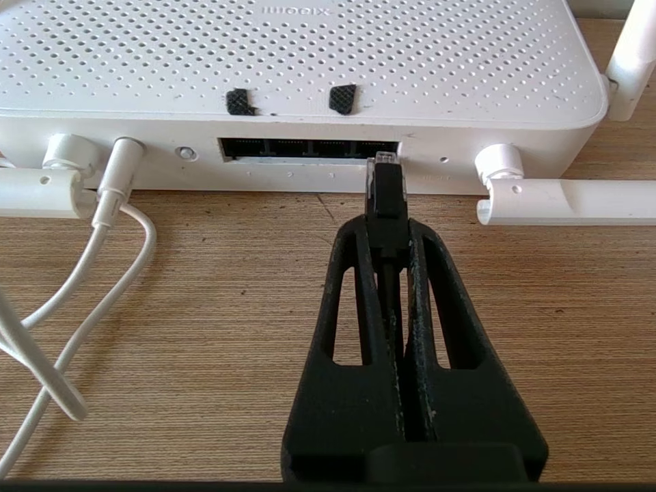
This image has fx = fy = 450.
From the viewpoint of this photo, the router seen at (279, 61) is five inches away.
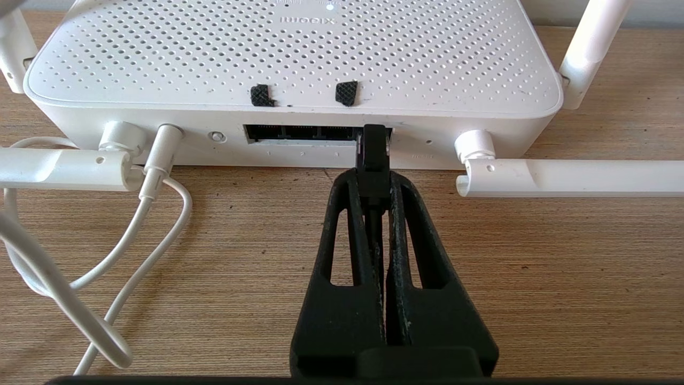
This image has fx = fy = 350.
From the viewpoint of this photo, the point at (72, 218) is five inches away.
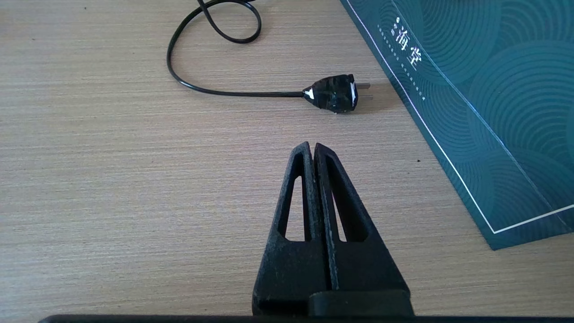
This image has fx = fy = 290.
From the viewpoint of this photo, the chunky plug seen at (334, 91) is nine inches away.
